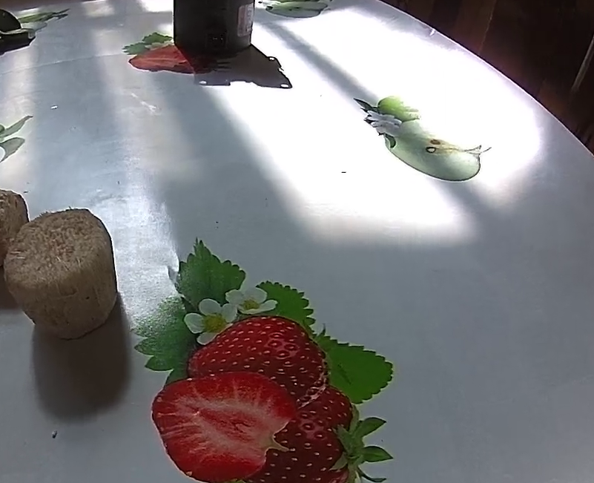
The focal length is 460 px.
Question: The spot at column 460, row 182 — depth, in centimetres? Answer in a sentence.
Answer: The spot at column 460, row 182 appears at a camera distance of 22.6 centimetres.

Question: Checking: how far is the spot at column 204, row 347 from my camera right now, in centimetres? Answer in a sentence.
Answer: In camera coordinates, the spot at column 204, row 347 has a depth of 13.2 centimetres.

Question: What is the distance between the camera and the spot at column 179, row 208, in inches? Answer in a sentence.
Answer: The spot at column 179, row 208 appears at a camera distance of 6.9 inches.

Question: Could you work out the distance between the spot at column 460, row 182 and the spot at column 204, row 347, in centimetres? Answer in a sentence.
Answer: The distance of the spot at column 460, row 182 from the spot at column 204, row 347 is about 16.0 centimetres.

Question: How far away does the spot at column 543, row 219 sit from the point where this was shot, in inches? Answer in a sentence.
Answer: In this image, the depth of the spot at column 543, row 219 is roughly 8.0 inches.

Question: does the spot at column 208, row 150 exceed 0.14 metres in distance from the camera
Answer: yes

